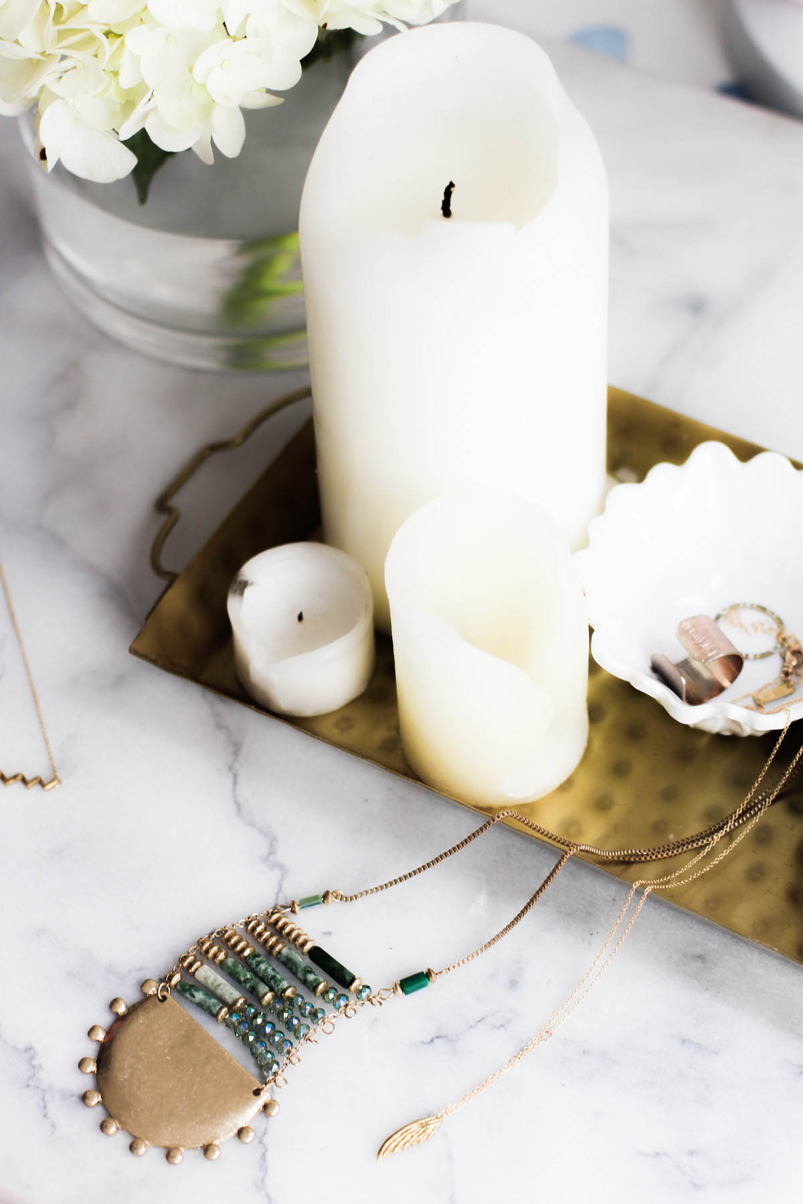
Length of the white pillar candle at [454, 289]? Roughly is fine.
=> Approximately 151 mm.
longest dimension the white petal at [83, 146]
Roughly is fine.
=> Approximately 26 mm.
How far is the small white votive candle at [489, 649] from me, looking through this camera? Roughly is fine.
=> Approximately 519 mm.
Estimate the physical length of the small white votive candle at [489, 649] from the picture. Roughly is fine.
=> Approximately 80 mm.
how far is it the small white votive candle at [489, 649] to the tray handle at [197, 465]
Roughly is fine.
=> Approximately 133 mm.
